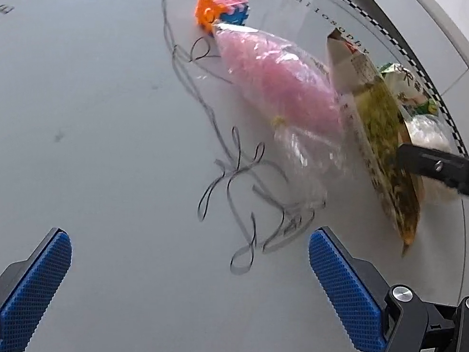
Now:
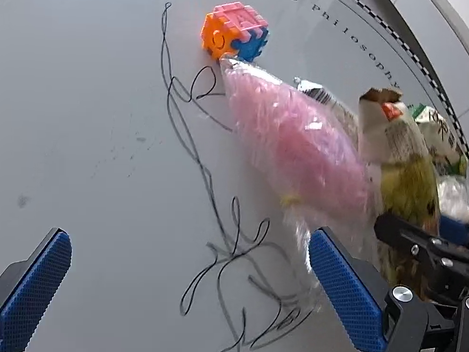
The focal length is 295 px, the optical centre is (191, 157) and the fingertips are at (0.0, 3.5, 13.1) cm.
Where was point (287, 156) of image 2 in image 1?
[271, 85]
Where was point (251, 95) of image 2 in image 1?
[237, 46]
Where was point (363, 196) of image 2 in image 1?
[335, 109]
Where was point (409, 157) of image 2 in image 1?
[374, 79]
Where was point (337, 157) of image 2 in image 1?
[309, 80]
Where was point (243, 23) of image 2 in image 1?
[228, 0]
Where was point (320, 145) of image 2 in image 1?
[296, 72]
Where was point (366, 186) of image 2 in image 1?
[337, 103]
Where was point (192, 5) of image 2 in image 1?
out of view
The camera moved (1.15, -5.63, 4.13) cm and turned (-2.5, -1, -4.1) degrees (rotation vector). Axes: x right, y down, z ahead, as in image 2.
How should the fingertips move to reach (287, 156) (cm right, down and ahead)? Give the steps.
In image 1: (271, 85)
Lens distortion: small
Corrected for the turn = (271, 85) rotated by (2.5, 1, 4.1) degrees = (283, 77)
Shift in y = 77 - 156 = -79 px
Pixels from centre = 77 - 157 = -80 px
Depth = (focal length · move down - pixels from centre · move ahead) / shift = (295 · (-5.63) - (-80) · 4.13) / (-79) = (-1660.85 - (-330.4)) / (-79) = -1330.45 / (-79) = 16.8 cm
Right of the camera ≈ 5.7 cm
Down from the camera ≈ -0.1 cm
From the fingertips = (right, down, depth) - fingertips = (5.7, -0.1, 16.8) - (0.0, 3.5, 13.1) = (5.7, -3.6, 3.7) cm
Between the fingers? no
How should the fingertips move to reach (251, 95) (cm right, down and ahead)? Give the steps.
In image 1: (237, 46)
Lens distortion: too large to triangulate
Estimated depth ≈ 16.7 cm
Right of the camera = (x - centre x) · depth / focal length = (251 - 191) · 16.7 / 295 = 3.4 cm
Down from the camera = (y - centre y) · depth / focal length = (95 - 157) · 16.7 / 295 = -3.5 cm
From the fingertips = (right, down, depth) - fingertips = (3.4, -3.5, 16.7) - (0.0, 3.5, 13.1) = (3.4, -7.0, 3.6) cm
Between the fingers? no
